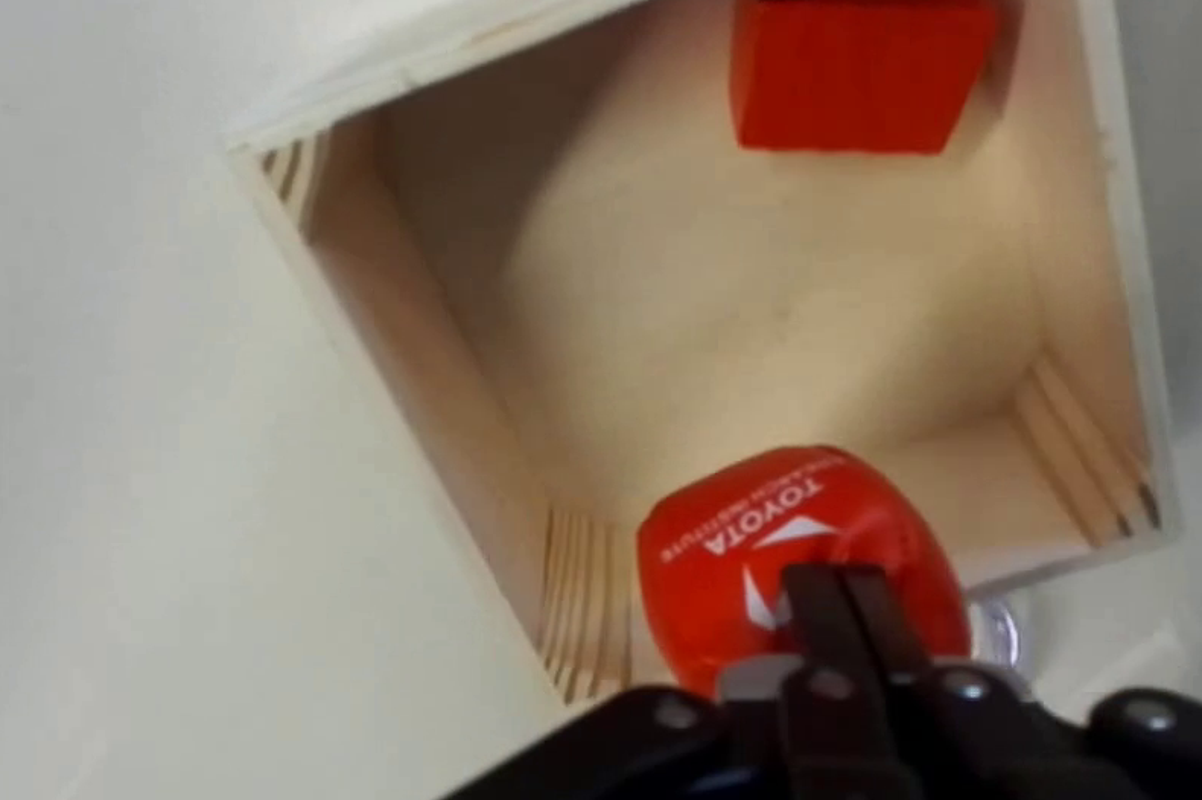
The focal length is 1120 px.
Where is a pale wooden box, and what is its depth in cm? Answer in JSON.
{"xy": [635, 301], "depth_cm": 24.9}
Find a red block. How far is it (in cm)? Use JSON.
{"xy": [864, 35], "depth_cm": 18.8}
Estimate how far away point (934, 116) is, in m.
0.203
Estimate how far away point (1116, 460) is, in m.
0.210
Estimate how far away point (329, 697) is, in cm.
31.4
